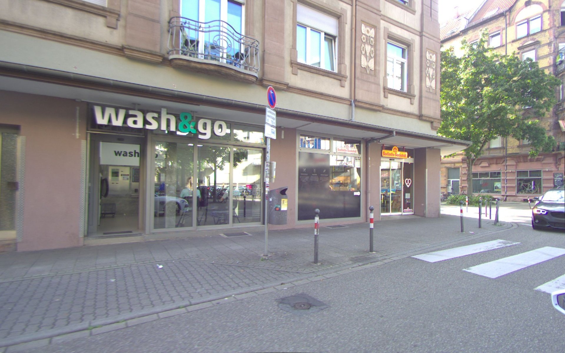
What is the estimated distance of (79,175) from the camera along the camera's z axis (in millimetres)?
6090

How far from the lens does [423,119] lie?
1269cm

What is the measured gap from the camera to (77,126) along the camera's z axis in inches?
241

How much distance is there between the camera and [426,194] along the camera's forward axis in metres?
12.6

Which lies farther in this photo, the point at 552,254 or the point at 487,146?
the point at 487,146

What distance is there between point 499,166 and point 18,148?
3647 cm

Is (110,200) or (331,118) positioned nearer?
(331,118)

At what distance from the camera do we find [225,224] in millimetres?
7867

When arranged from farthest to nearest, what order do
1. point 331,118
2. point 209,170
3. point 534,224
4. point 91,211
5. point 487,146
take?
1. point 487,146
2. point 209,170
3. point 534,224
4. point 331,118
5. point 91,211

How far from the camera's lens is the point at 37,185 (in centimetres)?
578

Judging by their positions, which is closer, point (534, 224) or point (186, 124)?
point (186, 124)

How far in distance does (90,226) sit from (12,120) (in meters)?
2.59

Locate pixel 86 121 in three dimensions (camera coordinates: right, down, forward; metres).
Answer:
(-4.48, -1.25, 6.54)

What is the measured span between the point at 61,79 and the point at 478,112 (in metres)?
28.0

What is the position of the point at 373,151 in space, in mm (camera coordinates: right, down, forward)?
(3321, -955, 10829)

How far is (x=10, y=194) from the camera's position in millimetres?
5859

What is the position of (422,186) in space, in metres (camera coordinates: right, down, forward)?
(6.01, 0.31, 12.63)

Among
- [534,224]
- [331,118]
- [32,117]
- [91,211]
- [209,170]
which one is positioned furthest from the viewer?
[209,170]

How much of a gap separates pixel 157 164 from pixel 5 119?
600 centimetres

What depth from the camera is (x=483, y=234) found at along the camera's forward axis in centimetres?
826

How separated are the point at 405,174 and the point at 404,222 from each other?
21.4 ft

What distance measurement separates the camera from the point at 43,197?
579 centimetres

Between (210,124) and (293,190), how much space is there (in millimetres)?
3209
